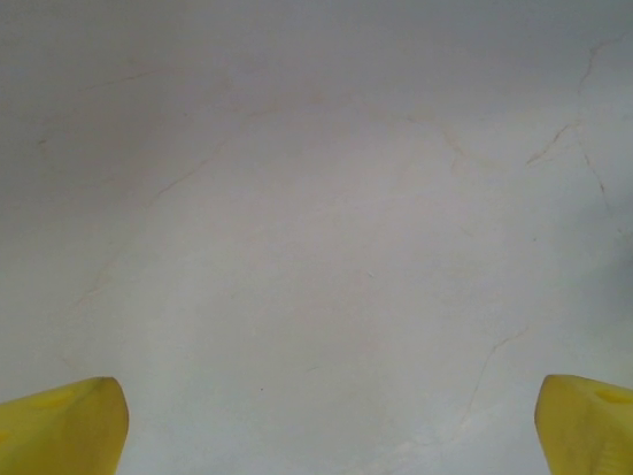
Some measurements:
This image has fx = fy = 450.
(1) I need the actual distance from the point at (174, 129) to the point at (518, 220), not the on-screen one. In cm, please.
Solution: ~15.7cm
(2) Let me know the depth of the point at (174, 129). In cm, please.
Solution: ~17.8cm
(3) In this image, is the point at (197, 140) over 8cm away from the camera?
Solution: Yes
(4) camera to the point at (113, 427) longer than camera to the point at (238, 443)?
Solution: No
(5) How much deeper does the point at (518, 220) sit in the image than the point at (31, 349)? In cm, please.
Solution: ~5.3cm
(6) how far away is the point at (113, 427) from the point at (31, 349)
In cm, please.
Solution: ~8.4cm
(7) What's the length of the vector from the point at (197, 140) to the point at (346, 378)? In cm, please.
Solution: ~11.1cm
